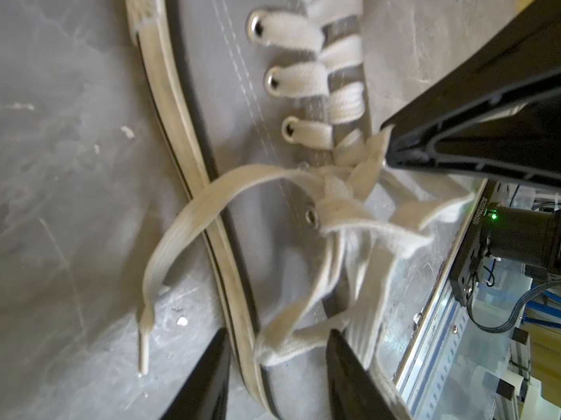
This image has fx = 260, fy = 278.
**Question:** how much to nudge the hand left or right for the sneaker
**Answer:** Left: 0.011 m.

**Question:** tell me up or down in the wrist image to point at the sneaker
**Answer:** Up.

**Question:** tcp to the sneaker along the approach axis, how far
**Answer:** Roughly 0.031 m.

